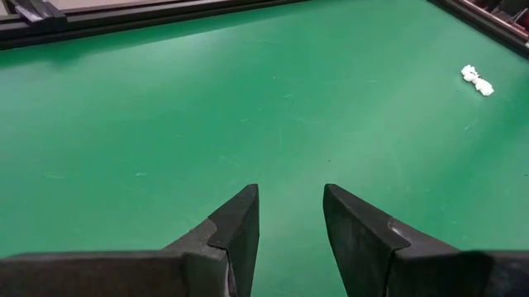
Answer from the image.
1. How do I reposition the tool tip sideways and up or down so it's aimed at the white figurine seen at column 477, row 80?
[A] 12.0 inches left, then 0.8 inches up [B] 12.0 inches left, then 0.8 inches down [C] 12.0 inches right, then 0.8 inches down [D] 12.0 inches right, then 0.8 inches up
[D]
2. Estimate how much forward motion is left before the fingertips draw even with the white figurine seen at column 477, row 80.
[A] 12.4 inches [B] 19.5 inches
[A]
